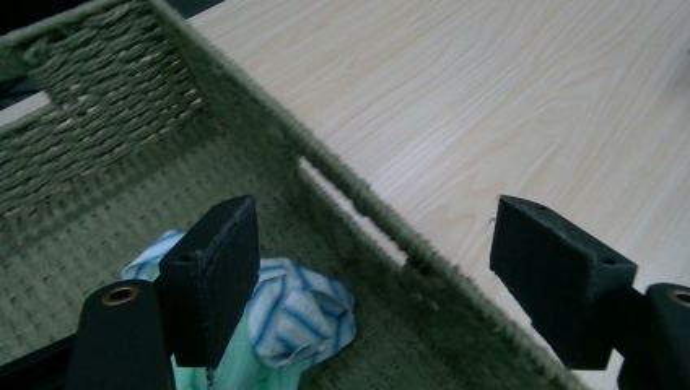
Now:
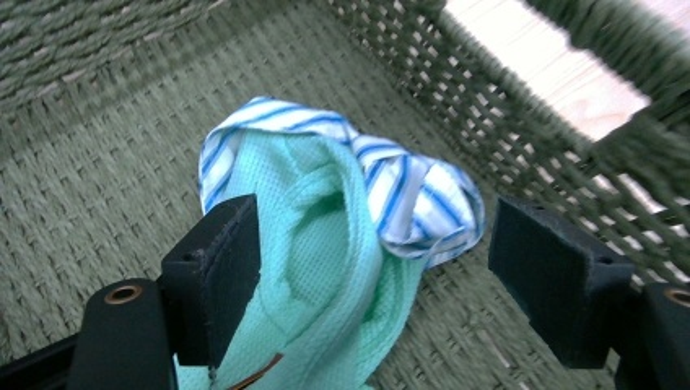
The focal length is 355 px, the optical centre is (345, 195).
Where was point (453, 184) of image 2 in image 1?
[312, 303]
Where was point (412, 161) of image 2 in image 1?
[288, 281]
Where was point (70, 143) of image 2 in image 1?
[6, 274]
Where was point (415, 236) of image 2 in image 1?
[279, 349]
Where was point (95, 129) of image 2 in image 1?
[30, 258]
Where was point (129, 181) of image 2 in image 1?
[59, 305]
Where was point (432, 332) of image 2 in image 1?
out of view
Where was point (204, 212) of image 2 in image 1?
hidden
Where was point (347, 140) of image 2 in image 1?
hidden
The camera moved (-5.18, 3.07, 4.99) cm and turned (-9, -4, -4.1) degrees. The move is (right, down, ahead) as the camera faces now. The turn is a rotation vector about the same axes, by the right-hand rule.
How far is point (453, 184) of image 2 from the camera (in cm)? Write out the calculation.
In image 1: (312, 303)
Lens distortion: small
Corrected for the turn = (312, 303) rotated by (9, 4, 4.1) degrees = (332, 242)
Disparity in x = 332 - 453 = -121 px
Pixels from centre = 332 - 345 = -13 px
Depth = (focal length × move right - pixels from centre × move ahead) / disparity = (355 × (-5.18) - (-13) × 4.99) / (-121) = (-1838.9 - (-64.87)) / (-121) = -1774.03 / (-121) = 14.7 cm
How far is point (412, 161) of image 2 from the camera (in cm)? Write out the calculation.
In image 1: (288, 281)
Lens distortion: small
Corrected for the turn = (288, 281) rotated by (9, 4, 4.1) degrees = (310, 220)
Disparity in x = 310 - 412 = -102 px
Pixels from centre = 310 - 345 = -35 px
Depth = (focal length × move right - pixels from centre × move ahead) / disparity = (355 × (-5.18) - (-35) × 4.99) / (-102) = (-1838.9 - (-174.65)) / (-102) = -1664.25 / (-102) = 16.3 cm
